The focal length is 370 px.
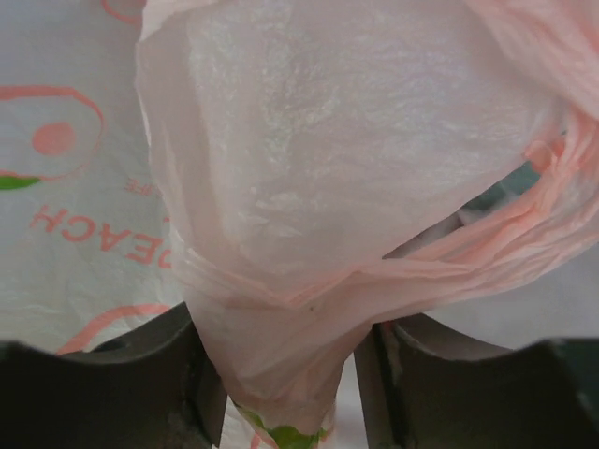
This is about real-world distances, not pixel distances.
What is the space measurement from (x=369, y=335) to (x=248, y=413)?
4.0cm

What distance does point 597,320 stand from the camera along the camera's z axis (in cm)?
16.8

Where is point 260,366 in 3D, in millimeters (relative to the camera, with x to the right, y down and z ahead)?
(-9, 36, 92)

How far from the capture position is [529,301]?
0.171m

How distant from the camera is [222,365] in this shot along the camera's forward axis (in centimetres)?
9.6

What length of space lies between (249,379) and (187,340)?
0.84 inches

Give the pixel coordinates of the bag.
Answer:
(328, 169)

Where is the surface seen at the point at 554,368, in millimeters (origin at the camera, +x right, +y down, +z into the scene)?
(25, 14, 35)

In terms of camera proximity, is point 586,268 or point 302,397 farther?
point 586,268

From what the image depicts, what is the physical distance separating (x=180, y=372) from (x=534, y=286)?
0.168 m

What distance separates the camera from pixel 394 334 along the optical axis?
8.3cm

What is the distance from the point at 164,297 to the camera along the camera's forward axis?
0.672 ft

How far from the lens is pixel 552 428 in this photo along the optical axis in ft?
0.118

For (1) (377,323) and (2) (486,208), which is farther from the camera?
(2) (486,208)

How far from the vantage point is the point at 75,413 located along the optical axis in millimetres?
45

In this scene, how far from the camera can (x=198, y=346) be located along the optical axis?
0.088m

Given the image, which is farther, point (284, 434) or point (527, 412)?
point (284, 434)

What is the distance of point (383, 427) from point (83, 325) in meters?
0.179
